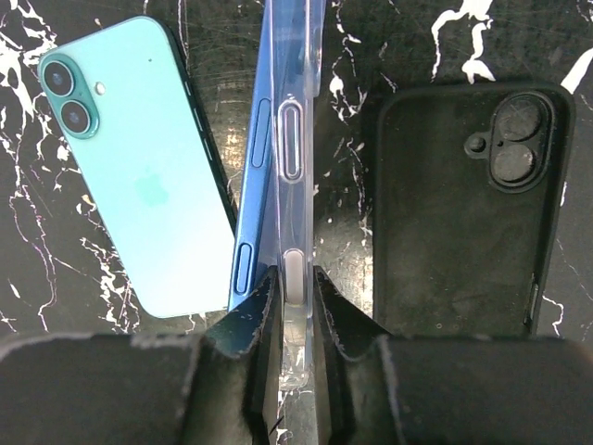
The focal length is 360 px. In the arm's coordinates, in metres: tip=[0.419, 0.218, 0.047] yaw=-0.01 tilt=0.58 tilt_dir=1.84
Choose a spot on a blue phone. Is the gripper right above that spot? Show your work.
Blue phone: pixel (256, 236)
Where the gripper would land: (295, 273)
Error right in the image ~ -0.009 m
Error up in the image ~ 0.023 m
Image right, in the arm's axes = (cos(yaw), sin(yaw)) = (cos(-0.01), sin(-0.01)) = (1.000, -0.010)
Image up, in the arm's axes = (-sin(yaw), cos(yaw)) = (0.010, 1.000)
Move = error right * image right + error up * image up = -0.009 * (1.000, -0.010) + 0.023 * (0.010, 1.000) = (-0.009, 0.023) m
Goal = tip + move = (0.419, 0.218) + (-0.009, 0.023) = (0.410, 0.241) m
Distance to move = sqrt((-0.009)**2 + 0.023**2) = 0.025 m
Lined up (within 0.02 m)? 0.025 >= 0.02, so no
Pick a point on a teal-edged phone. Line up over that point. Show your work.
Teal-edged phone: pixel (116, 87)
Where the gripper would land: (295, 273)
Error right in the image ~ -0.089 m
Error up in the image ~ 0.075 m
Image right, in the arm's axes = (cos(yaw), sin(yaw)) = (cos(-0.01), sin(-0.01)) = (1.000, -0.010)
Image up, in the arm's axes = (-sin(yaw), cos(yaw)) = (0.010, 1.000)
Move = error right * image right + error up * image up = -0.089 * (1.000, -0.010) + 0.075 * (0.010, 1.000) = (-0.088, 0.076) m
Goal = tip + move = (0.419, 0.218) + (-0.088, 0.076) = (0.331, 0.294) m
Distance to move = sqrt((-0.088)**2 + 0.076**2) = 0.116 m
Lined up already (within 0.02 m)? 0.116 >= 0.02, so no
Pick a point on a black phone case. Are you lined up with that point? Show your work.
Black phone case: pixel (464, 231)
Where the gripper would land: (295, 273)
Error right in the image ~ 0.073 m
Error up in the image ~ 0.010 m
Image right, in the arm's axes = (cos(yaw), sin(yaw)) = (cos(-0.01), sin(-0.01)) = (1.000, -0.010)
Image up, in the arm's axes = (-sin(yaw), cos(yaw)) = (0.010, 1.000)
Move = error right * image right + error up * image up = 0.073 * (1.000, -0.010) + 0.010 * (0.010, 1.000) = (0.073, 0.009) m
Goal = tip + move = (0.419, 0.218) + (0.073, 0.009) = (0.492, 0.227) m
Distance to move = sqrt(0.073**2 + 0.009**2) = 0.074 m
Lined up (within 0.02 m)? 0.074 >= 0.02, so no
